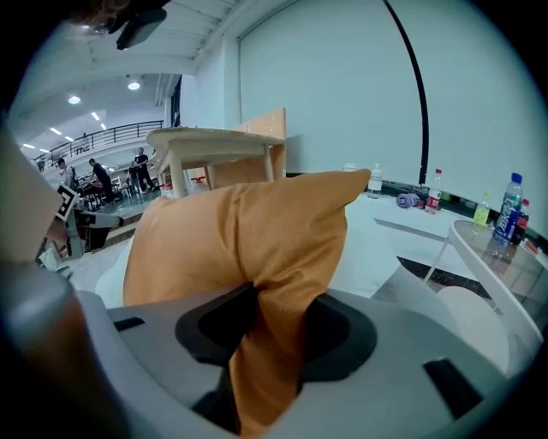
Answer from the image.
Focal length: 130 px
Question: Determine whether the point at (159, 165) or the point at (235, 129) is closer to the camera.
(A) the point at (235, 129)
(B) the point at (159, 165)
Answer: B

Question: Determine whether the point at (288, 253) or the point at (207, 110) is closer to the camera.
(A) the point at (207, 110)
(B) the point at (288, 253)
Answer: B

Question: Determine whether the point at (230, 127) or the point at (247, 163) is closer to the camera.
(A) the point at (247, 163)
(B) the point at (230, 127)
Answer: A

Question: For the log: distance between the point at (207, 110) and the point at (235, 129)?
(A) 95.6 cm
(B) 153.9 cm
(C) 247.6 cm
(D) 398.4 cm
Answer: A

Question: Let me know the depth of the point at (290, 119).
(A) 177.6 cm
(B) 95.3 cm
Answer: B

